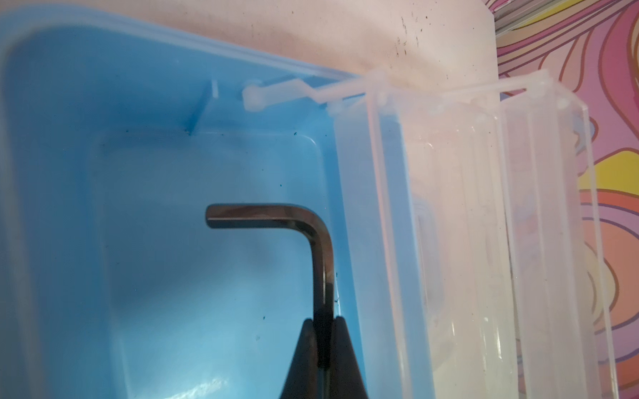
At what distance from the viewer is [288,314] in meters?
0.165

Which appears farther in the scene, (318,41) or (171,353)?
(318,41)

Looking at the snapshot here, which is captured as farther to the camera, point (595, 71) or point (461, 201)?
point (595, 71)

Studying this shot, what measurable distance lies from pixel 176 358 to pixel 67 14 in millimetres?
139

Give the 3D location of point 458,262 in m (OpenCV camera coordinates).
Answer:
(0.184, 0.078, 0.319)

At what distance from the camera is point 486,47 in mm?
438

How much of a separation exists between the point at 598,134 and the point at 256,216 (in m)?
0.593

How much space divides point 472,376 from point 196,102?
1.397 feet

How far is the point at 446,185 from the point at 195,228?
0.297 m

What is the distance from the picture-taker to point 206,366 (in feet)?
0.437

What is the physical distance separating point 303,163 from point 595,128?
0.535m

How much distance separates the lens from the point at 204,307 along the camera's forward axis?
134mm

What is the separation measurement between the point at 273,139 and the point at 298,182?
0.108 feet

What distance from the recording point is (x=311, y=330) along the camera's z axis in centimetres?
8.4

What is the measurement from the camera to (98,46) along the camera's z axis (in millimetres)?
67

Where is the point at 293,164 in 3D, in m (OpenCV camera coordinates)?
(-0.019, -0.024, 0.174)

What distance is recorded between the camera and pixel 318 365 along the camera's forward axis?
0.079m

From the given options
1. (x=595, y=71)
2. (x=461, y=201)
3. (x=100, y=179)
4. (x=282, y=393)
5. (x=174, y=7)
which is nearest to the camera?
(x=282, y=393)

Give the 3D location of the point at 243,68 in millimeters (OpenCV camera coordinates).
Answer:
(-30, -49, 95)

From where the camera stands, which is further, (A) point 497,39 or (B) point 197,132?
(A) point 497,39

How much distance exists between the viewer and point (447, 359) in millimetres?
287

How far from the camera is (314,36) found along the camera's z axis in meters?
0.197

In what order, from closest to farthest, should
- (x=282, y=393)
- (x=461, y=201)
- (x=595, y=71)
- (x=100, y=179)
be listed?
(x=282, y=393) → (x=100, y=179) → (x=461, y=201) → (x=595, y=71)
